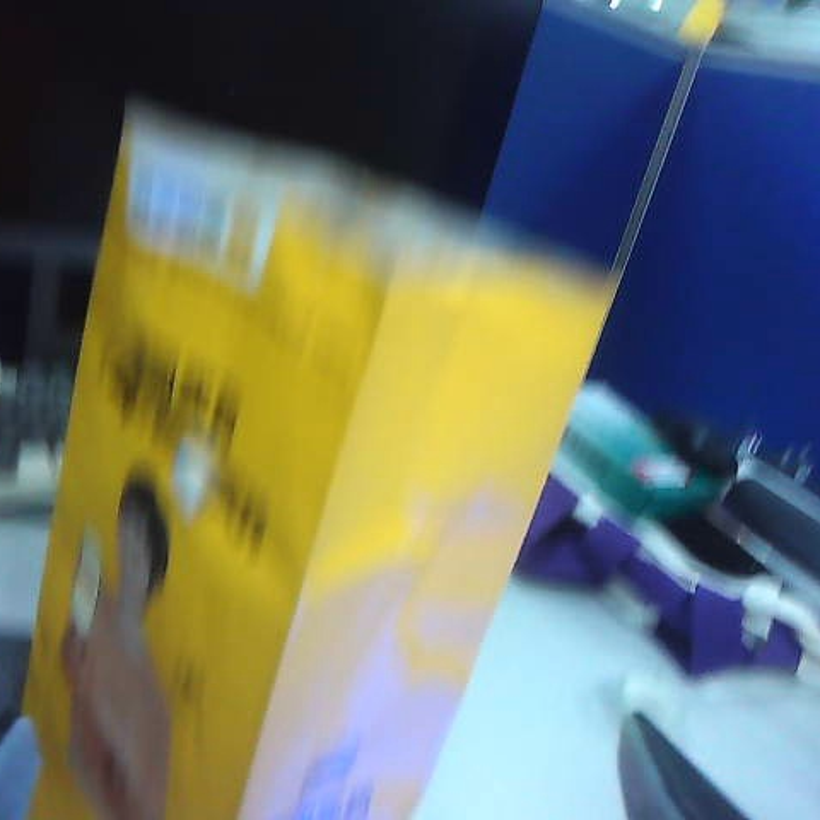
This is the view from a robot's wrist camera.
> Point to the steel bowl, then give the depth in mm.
I can't spot any steel bowl.
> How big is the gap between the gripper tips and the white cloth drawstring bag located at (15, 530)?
No white cloth drawstring bag in view, so I can't say.
> Locate a yellow paper bag and estimate the distance from the camera (mm).
(335, 515), 185 mm
